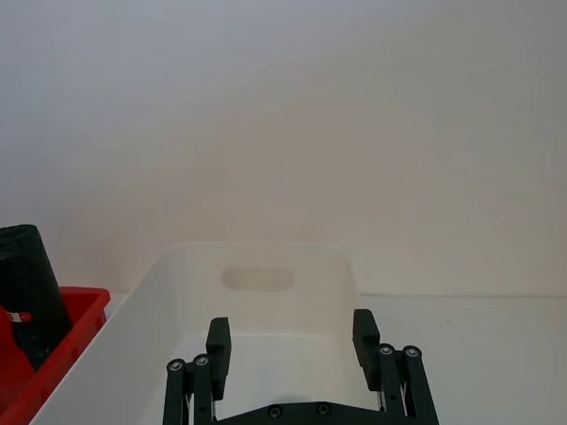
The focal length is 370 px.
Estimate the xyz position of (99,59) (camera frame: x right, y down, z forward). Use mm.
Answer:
(-196, -163, 391)

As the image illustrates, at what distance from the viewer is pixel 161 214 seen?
0.462 meters

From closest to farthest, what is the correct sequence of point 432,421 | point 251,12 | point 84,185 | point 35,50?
point 432,421, point 251,12, point 35,50, point 84,185

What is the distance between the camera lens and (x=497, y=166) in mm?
405

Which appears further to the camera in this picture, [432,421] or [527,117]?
[527,117]

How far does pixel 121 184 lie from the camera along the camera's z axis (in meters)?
0.448

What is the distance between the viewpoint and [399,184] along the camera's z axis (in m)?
0.424

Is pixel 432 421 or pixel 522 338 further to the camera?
pixel 522 338

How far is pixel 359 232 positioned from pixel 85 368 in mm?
317

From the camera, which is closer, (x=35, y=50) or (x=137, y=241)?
(x=35, y=50)

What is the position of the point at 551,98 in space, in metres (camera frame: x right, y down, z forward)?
(0.271, -0.115, 0.371)

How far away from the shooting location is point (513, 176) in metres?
0.408

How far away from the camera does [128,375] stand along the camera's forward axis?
0.304m

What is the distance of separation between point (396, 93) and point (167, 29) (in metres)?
0.244

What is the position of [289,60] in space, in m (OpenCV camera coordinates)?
(0.006, -0.156, 0.379)

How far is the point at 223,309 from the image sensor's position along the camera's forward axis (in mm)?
413

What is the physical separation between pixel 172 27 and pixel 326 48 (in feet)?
0.517

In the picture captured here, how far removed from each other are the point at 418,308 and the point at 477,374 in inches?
4.39

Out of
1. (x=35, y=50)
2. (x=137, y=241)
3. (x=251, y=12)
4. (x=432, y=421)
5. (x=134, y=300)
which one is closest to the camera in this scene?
(x=432, y=421)

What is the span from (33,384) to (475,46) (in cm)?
48.7

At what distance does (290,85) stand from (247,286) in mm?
219

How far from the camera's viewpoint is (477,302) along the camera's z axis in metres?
0.466

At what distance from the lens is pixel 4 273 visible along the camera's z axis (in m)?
0.304
